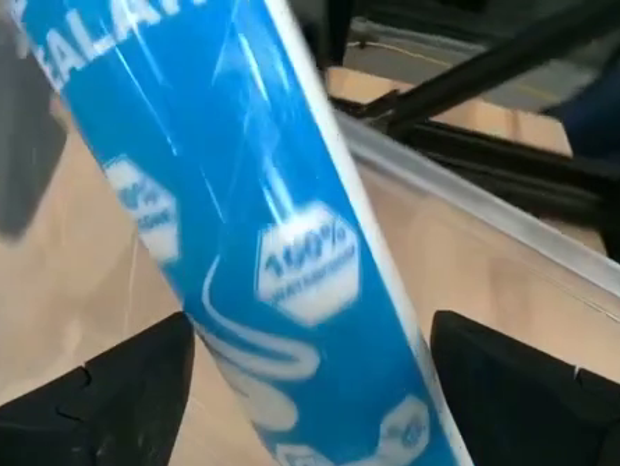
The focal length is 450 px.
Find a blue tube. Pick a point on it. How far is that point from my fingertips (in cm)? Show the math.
Where the fingertips would meet: at (317, 334), depth ≈ 11.0 cm
Blue tube: at (183, 77), depth ≈ 7.5 cm
Ahead = object depth - fingertip depth = 7.5 - 11.0 = -3.5 cm
Right of the fingertips ≈ -2.6 cm
Down from the fingertips ≈ -4.9 cm
Straight-line distance = √(ahead² + right² + down²) = √((-3.5)² + (-2.6)² + (-4.9)²) = 6.6 cm
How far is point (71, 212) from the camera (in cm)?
31.0
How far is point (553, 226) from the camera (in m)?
0.37
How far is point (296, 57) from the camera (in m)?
0.08
